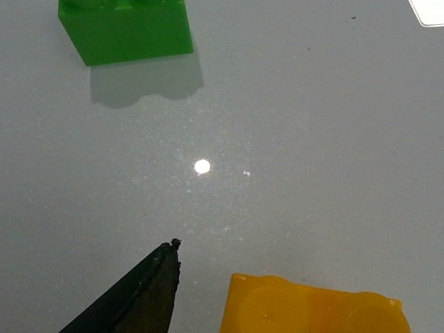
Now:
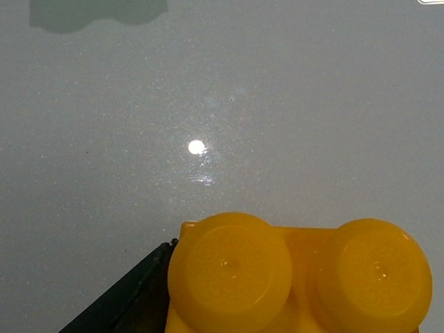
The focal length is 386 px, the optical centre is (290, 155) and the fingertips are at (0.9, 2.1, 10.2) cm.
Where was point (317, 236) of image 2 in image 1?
[330, 296]
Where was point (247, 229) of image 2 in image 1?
[282, 291]
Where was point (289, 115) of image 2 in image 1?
[306, 180]
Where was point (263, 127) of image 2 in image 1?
[284, 190]
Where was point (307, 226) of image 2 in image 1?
[323, 287]
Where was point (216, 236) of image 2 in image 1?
[260, 294]
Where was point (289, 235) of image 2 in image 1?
[310, 293]
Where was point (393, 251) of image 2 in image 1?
[384, 320]
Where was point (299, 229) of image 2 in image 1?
[317, 289]
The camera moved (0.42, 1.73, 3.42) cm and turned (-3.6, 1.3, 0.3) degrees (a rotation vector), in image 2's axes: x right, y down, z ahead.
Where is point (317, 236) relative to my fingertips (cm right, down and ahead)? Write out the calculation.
In image 1: (330, 296)
Lens distortion: small
Corrected for the turn = (330, 296) rotated by (3.6, -1.3, -0.3) degrees = (321, 269)
Parallax in y = 269 - 236 = 33 px
Pixels from centre = 269 - 155 = 114 px
Depth = (focal length · move down - pixels from centre · move ahead) / parallax = (386 · 1.73 - 114 · 3.42) / 33 = (667.78 - 389.88) / 33 = 277.9 / 33 = 8.4 cm
Right of the camera = (x - centre x) · depth / focal length = (317 - 290) · 8.4 / 386 = 0.6 cm
Down from the camera = (y - centre y) · depth / focal length = (236 - 155) · 8.4 / 386 = 1.8 cm
From the fingertips = (right, down, depth) - fingertips = (0.6, 1.8, 8.4) - (0.9, 2.1, 10.2) = (-0.3, -0.3, -1.8) cm
Between the fingers? maybe
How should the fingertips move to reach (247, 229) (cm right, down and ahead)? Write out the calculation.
In image 1: (282, 291)
Lens distortion: small
Corrected for the turn = (282, 291) rotated by (3.6, -1.3, -0.3) degrees = (274, 264)
Parallax in y = 264 - 229 = 35 px
Pixels from centre = 264 - 155 = 109 px
Depth = (focal length · move down - pixels from centre · move ahead) / parallax = (386 · 1.73 - 109 · 3.42) / 35 = (667.78 - 372.78) / 35 = 295 / 35 = 8.4 cm
Right of the camera = (x - centre x) · depth / focal length = (247 - 290) · 8.4 / 386 = -0.9 cm
Down from the camera = (y - centre y) · depth / focal length = (229 - 155) · 8.4 / 386 = 1.6 cm
From the fingertips = (right, down, depth) - fingertips = (-0.9, 1.6, 8.4) - (0.9, 2.1, 10.2) = (-1.8, -0.5, -1.8) cm
Between the fingers? maybe
